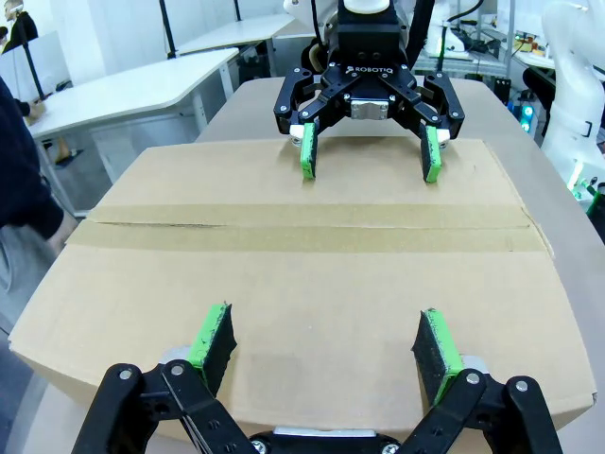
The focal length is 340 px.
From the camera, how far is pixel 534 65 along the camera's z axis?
1218mm

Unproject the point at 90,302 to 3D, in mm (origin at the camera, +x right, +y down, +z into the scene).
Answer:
(-135, 44, 185)

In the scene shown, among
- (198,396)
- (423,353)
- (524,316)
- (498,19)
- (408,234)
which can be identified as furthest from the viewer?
(498,19)

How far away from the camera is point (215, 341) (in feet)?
0.375

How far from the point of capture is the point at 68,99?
3.859 feet

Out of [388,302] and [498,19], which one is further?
[498,19]

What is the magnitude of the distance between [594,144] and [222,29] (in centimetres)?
210.2

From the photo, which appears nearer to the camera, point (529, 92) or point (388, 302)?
point (388, 302)

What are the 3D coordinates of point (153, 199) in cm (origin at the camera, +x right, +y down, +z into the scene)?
(-12.4, -2.7, 26.7)

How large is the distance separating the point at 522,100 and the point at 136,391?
88.52 inches

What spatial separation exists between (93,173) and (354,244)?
2.495 meters

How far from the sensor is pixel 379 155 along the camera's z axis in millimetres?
277

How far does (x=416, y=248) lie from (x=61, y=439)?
331 millimetres

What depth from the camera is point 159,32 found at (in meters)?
1.665

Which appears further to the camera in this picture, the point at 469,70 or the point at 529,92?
the point at 529,92

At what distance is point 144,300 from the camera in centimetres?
18.6

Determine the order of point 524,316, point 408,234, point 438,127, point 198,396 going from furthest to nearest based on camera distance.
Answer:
point 438,127 > point 408,234 > point 524,316 > point 198,396

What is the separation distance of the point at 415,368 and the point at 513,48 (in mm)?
1814

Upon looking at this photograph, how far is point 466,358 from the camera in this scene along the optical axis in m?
0.100

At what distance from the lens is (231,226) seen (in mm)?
228

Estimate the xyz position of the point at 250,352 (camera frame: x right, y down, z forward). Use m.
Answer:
(-0.025, 0.057, 0.156)

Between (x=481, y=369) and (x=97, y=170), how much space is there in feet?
8.533

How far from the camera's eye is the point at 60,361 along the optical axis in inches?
5.83
